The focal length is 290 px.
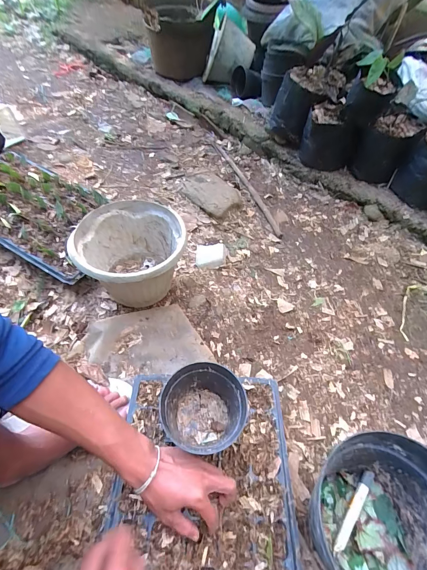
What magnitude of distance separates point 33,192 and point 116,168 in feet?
1.05

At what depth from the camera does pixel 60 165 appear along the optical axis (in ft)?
3.38

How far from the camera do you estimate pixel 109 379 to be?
0.58 m

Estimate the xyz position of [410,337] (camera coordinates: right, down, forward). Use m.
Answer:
(0.489, 0.131, 0.726)

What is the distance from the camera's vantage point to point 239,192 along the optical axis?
39.15 inches

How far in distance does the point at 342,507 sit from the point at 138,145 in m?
1.26

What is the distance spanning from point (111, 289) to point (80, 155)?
720 millimetres

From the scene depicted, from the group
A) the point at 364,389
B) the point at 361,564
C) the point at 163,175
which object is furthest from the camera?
the point at 163,175

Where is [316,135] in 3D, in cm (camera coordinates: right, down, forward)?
(32.3, -46.8, 91.5)

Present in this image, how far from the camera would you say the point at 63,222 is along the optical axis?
77.4 centimetres

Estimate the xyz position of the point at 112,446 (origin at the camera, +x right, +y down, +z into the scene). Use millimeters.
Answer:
(-131, 208, 378)

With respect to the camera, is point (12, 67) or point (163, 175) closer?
point (163, 175)

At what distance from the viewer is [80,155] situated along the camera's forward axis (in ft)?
3.58

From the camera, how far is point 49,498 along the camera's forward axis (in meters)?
0.48

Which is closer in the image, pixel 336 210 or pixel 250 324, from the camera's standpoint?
pixel 250 324

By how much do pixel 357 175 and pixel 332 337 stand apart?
0.57 metres

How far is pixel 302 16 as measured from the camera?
89.7 cm

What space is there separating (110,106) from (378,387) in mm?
1545

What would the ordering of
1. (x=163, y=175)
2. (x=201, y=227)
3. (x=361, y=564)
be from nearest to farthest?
(x=361, y=564) < (x=201, y=227) < (x=163, y=175)

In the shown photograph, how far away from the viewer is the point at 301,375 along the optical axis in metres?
0.63

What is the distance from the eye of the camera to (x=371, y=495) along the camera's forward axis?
19.35 inches

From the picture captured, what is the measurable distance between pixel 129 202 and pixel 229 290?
0.32m

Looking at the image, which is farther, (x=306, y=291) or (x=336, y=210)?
(x=336, y=210)
